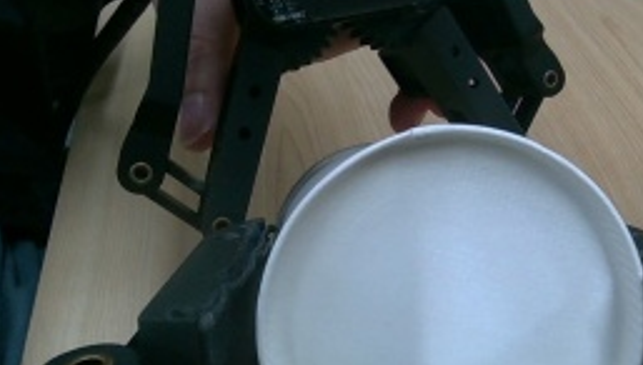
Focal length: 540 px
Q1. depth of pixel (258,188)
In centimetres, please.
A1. Somewhere near 29.0 cm.

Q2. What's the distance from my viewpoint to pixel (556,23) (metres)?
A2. Somewhere near 0.359 m.

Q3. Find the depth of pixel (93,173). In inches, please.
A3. Around 12.6 in.

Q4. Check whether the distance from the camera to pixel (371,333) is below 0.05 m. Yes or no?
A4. No.

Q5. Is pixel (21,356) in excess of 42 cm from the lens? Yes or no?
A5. No.

